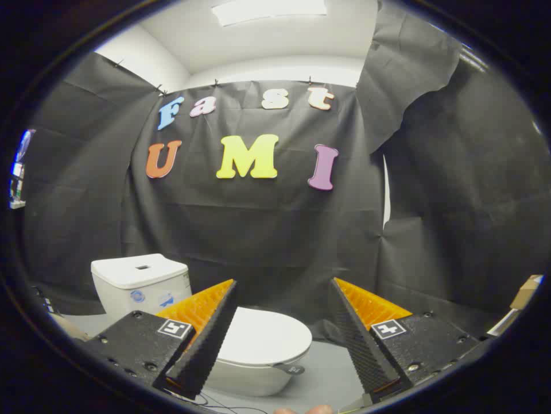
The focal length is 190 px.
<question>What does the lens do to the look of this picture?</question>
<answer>It gives a wide fisheye view with curved distortion and dark, rounded edges.</answer>
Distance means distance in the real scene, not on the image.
<question>distance between the spot at pixel <350, 97> and the spot at pixel <332, 244>?</question>
<answer>About 1239 mm</answer>
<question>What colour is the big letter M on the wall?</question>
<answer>The letter M is yellow.</answer>
<question>Which of these two is further from the camera: the spot at pixel <166, 160>, the toilet lid located at <264, 339>?</question>
<answer>The spot at pixel <166, 160></answer>
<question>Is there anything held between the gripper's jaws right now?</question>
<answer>No, nothing</answer>
<question>Could you work out the distance between the spot at pixel <315, 246> and the toilet lid located at <264, 339>?</question>
<answer>About 731 mm</answer>
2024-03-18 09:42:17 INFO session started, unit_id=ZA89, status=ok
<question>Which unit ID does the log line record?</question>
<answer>ZA89</answer>
